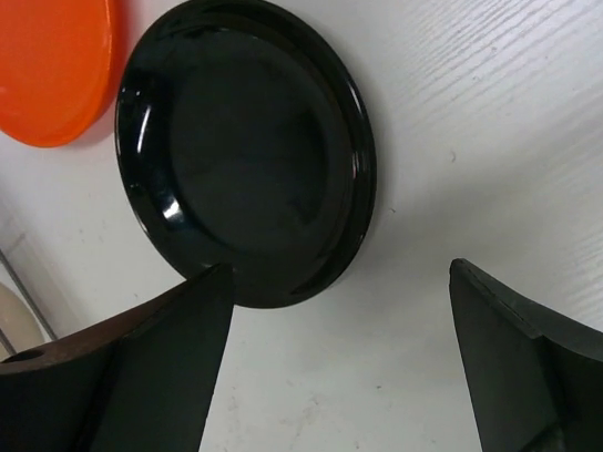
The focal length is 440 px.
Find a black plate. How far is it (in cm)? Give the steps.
Position in the image: (245, 143)
Edge pixels: (174, 8), (316, 291)
Apparent span = sqrt((316 - 174)**2 + (291 - 8)**2) = 317 px
Actual span ~ 14.8 cm
Distance from the camera = focal length * actual span / apparent span = 440 * 14.8 / 317 = 20.5 cm
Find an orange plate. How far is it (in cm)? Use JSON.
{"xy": [58, 17], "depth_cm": 24.6}
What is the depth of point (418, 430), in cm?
22.9
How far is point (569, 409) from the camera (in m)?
0.065
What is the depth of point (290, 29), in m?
0.182
